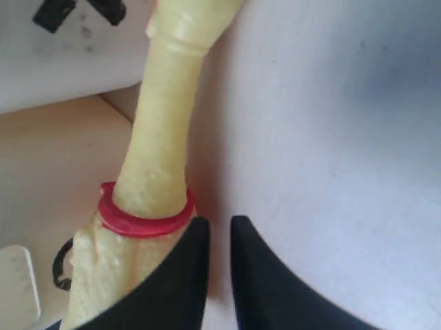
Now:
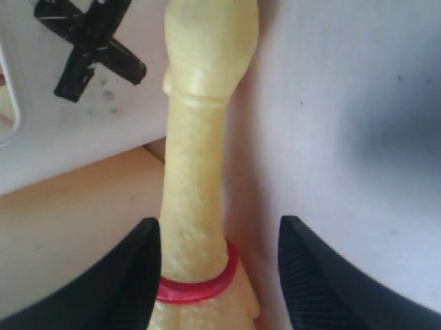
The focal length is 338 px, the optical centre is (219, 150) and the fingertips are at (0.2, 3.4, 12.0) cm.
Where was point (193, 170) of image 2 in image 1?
[167, 114]
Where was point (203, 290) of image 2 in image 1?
[162, 226]
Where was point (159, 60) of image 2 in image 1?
[140, 5]
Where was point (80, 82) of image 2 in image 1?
[60, 12]
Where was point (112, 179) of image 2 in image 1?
[72, 124]
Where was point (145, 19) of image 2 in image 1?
out of view
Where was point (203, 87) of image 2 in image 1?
[189, 33]
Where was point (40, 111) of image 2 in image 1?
[16, 36]
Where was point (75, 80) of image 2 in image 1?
[55, 9]
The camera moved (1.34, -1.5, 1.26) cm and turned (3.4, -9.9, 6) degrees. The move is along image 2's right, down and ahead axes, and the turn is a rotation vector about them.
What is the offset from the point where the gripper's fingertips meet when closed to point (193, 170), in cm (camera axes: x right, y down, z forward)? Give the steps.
In image 1: (167, 114)
Lens distortion: small
With the camera's turn undone = (167, 114) rotated by (-3.4, 9.9, -6) degrees = (223, 137)
Disparity in y = 137 - 170 = -33 px
Pixels from centre = 137 - 150 = -13 px
Depth = (focal length × move down - pixels from centre × move ahead) / disparity = (338 × (-1.5) - (-13) × 1.26) / (-33) = (-507 - (-16.38)) / (-33) = -490.62 / (-33) = 14.9 cm
Right of the camera = (x - centre x) × depth / focal length = (193 - 219) × 14.9 / 338 = -1.1 cm
Down from the camera = (y - centre y) × depth / focal length = (170 - 150) × 14.9 / 338 = 0.9 cm
From the fingertips = (right, down, depth) - fingertips = (-1.1, 0.9, 14.9) - (0.2, 3.4, 12.0) = (-1.3, -2.5, 2.9) cm
Would closing now pinch that exact spot? no
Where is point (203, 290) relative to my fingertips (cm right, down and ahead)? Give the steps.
In image 1: (162, 226)
Lens distortion: small
With the camera's turn undone = (162, 226) rotated by (-3.4, 9.9, -6) degrees = (230, 249)
Disparity in y = 249 - 290 = -41 px
Pixels from centre = 249 - 150 = 99 px
Depth = (focal length × move down - pixels from centre × move ahead) / disparity = (338 × (-1.5) - 99 × 1.26) / (-41) = (-507 - 124.74) / (-41) = -631.74 / (-41) = 15.4 cm
Right of the camera = (x - centre x) × depth / focal length = (203 - 219) × 15.4 / 338 = -0.7 cm
Down from the camera = (y - centre y) × depth / focal length = (290 - 150) × 15.4 / 338 = 6.4 cm
From the fingertips = (right, down, depth) - fingertips = (-0.7, 6.4, 15.4) - (0.2, 3.4, 12.0) = (-0.9, 3.0, 3.4) cm
Would closing now pinch that exact spot? no
